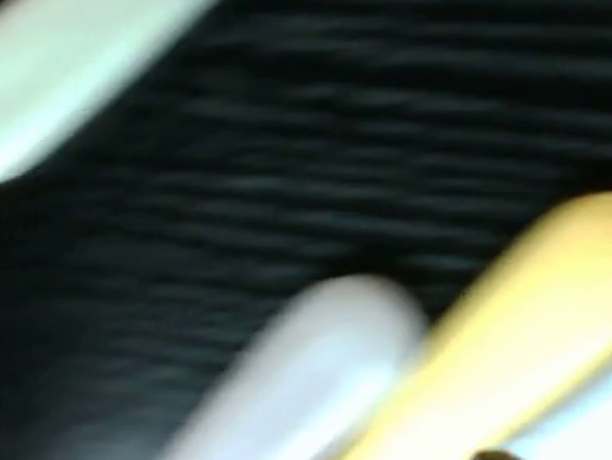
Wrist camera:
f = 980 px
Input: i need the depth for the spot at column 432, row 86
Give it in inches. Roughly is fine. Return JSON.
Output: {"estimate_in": 6}
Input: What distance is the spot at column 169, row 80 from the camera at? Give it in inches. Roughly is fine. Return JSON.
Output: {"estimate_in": 7}
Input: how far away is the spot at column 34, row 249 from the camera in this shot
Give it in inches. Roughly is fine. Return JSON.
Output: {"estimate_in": 7}
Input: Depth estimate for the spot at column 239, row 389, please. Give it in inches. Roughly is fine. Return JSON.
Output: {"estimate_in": 7}
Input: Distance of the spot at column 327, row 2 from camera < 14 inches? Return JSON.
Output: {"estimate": true}
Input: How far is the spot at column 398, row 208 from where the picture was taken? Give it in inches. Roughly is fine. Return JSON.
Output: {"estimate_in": 7}
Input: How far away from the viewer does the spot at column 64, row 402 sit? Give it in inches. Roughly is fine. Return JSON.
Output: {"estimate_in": 7}
